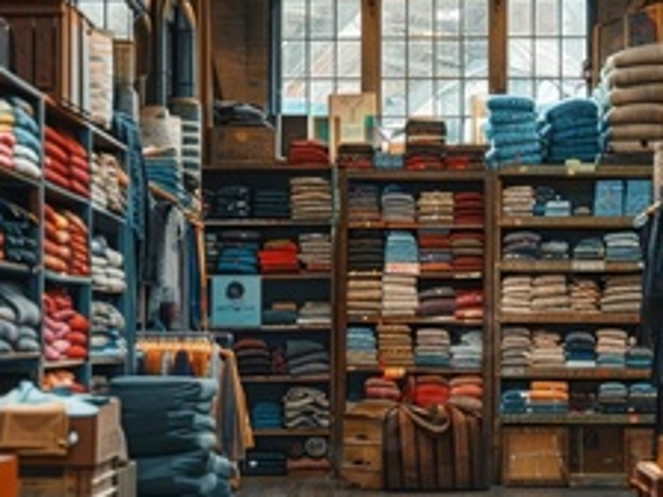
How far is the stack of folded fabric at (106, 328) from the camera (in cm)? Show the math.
Edge pixels: (107, 301), (108, 357)
Real size ≈ 34.3 cm
Apparent size = √((108 - 107)² + (357 - 301)²) = 56 px
Focal length ≈ 1410 px
Depth = focal length × real size / apparent size = 1410 × 34.3 / 56 = 863.6 cm
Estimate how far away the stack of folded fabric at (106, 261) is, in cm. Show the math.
Edge pixels: (104, 237), (106, 291)
Real size ≈ 33.5 cm
Apparent size = √((106 - 104)² + (291 - 237)²) = 54 px
Depth = focal length × real size / apparent size = 1410 × 33.5 / 54 = 874.7 cm
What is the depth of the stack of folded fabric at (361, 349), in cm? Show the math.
Edge pixels: (361, 326), (361, 367)
Real size ≈ 36.9 cm
Apparent size = 367 - 326 = 41 px
Depth = focal length × real size / apparent size = 1410 × 36.9 / 41 = 1269.0 cm
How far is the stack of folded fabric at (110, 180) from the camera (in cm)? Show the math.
Edge pixels: (111, 154), (110, 212)
Real size ≈ 36.2 cm
Apparent size = √((111 - 110)² + (212 - 154)²) = 58 px
Depth = focal length × real size / apparent size = 1410 × 36.2 / 58 = 880.0 cm
